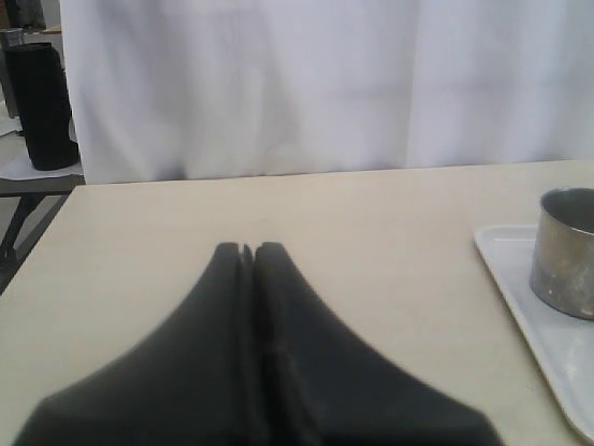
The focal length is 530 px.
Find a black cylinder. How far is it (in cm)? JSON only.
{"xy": [40, 106], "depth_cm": 73.7}
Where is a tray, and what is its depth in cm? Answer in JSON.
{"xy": [549, 361], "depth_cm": 37.0}
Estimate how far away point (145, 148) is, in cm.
67.0
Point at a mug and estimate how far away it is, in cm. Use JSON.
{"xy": [570, 254], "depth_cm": 40.2}
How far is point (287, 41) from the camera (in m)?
0.610
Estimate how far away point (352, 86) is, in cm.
63.7
